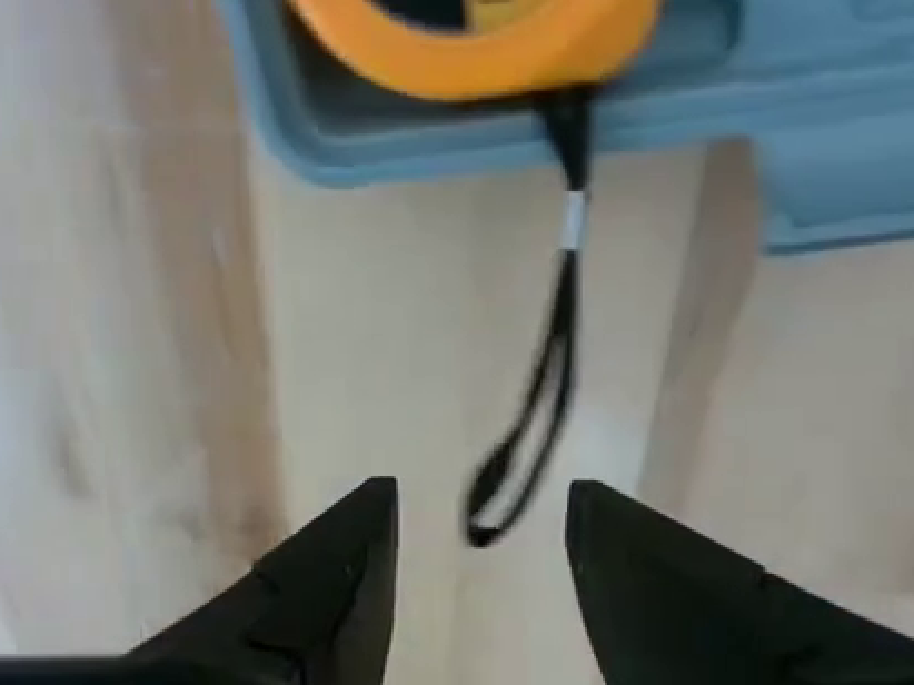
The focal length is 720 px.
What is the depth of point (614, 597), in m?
0.088
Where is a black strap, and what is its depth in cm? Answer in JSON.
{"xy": [565, 107], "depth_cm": 11.6}
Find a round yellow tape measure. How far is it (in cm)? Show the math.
Location: (554, 32)
Endpoints: (319, 38), (646, 38)
Size in pixels = 646 - 319 = 327 px
Real size ~ 5.1 cm
Depth = focal length * real size / size in pixels = 720 * 5.1 / 327 = 11.2 cm
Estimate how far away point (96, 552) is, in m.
0.207
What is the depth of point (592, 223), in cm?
15.3
